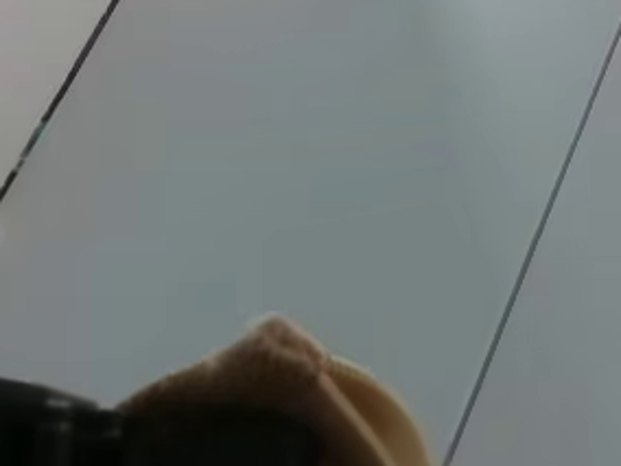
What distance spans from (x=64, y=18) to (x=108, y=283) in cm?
23.1

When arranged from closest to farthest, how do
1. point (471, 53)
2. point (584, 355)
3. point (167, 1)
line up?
1. point (584, 355)
2. point (471, 53)
3. point (167, 1)

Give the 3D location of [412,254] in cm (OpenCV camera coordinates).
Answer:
(5.2, 1.1, 68.8)

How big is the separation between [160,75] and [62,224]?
0.392 ft

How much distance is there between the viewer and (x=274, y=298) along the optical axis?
0.723 m

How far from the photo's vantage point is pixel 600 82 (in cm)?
68.8

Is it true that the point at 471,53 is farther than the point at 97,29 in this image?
No

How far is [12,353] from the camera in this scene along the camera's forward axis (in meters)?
0.817

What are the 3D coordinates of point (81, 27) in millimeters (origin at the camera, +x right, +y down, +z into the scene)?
(-155, -140, 961)

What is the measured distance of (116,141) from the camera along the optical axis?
2.901 ft

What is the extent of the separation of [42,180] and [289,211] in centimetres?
21.9

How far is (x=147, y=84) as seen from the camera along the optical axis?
902 millimetres

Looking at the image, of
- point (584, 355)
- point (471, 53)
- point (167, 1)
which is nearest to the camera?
point (584, 355)

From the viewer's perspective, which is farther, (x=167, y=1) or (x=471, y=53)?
(x=167, y=1)

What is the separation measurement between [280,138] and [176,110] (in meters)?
0.101

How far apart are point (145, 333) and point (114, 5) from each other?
0.305 meters

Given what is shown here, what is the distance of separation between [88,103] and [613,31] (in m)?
0.379

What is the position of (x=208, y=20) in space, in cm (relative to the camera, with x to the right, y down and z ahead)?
(-6.5, -13.9, 90.6)

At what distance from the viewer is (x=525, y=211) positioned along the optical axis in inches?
26.13

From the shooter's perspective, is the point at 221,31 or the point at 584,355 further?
the point at 221,31

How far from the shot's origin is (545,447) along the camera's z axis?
57.9 cm

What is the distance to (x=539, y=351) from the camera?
611 millimetres

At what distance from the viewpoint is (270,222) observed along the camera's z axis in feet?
2.495
